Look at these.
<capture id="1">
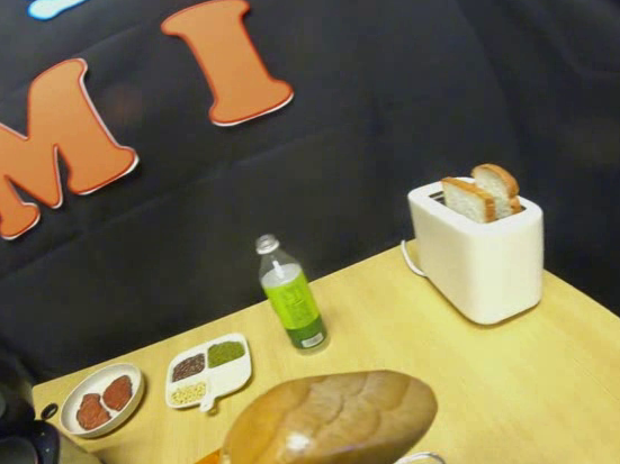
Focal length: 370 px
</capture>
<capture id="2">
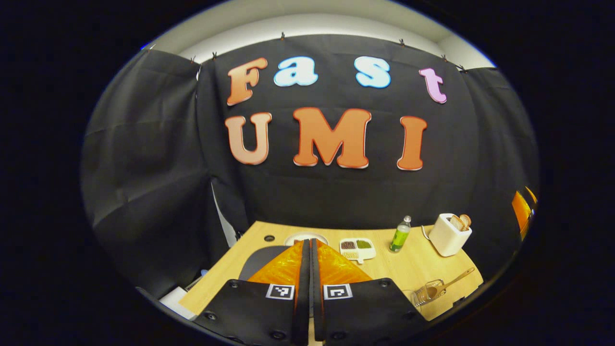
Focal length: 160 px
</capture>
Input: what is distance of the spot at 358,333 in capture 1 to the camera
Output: 21.0 in or so.
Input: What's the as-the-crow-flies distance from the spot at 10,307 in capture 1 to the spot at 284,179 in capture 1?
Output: Roughly 28.5 in in a straight line.
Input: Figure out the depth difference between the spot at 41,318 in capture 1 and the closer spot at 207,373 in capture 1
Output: 4.8 in farther.
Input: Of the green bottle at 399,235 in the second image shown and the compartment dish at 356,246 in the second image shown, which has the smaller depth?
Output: The green bottle.
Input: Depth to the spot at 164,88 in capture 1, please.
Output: 22.6 in, roughly.
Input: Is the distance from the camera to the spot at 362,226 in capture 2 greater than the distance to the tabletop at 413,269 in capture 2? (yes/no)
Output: Yes
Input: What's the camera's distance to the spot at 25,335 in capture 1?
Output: I'd say 25.6 in.
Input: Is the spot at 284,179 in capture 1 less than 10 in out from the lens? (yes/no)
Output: No
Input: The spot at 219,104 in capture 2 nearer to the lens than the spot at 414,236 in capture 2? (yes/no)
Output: No
